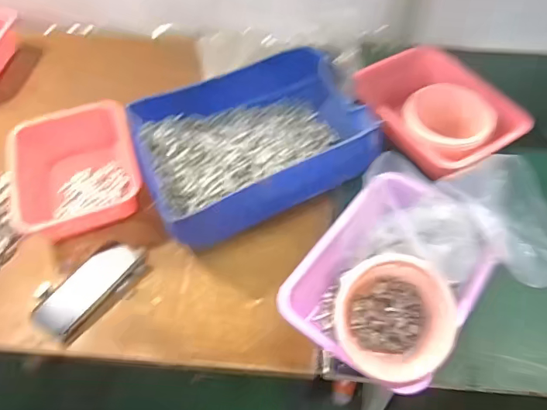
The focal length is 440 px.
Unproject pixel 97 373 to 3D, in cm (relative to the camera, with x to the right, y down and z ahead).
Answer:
(-50.2, 48.8, 137.2)

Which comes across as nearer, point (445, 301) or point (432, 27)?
point (445, 301)

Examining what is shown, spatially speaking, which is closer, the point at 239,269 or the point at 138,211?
the point at 239,269

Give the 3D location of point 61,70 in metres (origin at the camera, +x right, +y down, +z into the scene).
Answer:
(-0.500, -0.324, 1.137)

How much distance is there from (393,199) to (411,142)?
184mm

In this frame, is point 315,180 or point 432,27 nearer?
point 315,180

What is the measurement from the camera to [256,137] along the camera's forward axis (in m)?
0.860

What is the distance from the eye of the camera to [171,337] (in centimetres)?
68.8

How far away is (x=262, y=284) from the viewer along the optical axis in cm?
72.1

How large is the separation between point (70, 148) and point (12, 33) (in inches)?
15.80

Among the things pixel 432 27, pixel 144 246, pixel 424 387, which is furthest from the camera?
pixel 432 27

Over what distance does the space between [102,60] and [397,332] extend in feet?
3.194

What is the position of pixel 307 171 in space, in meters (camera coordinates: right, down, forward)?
(0.057, -0.053, 0.701)

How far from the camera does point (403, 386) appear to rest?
523mm

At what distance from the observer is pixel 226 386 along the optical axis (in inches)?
56.50

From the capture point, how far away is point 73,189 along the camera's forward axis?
2.864ft

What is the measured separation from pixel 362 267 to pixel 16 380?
117.5cm

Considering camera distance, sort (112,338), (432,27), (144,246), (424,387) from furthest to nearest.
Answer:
(432,27)
(144,246)
(112,338)
(424,387)

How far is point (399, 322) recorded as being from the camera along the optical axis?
0.583 metres

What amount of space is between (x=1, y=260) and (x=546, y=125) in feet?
4.346

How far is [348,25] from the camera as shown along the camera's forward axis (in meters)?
1.044

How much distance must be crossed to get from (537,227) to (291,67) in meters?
0.604

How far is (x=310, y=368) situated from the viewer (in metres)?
0.636
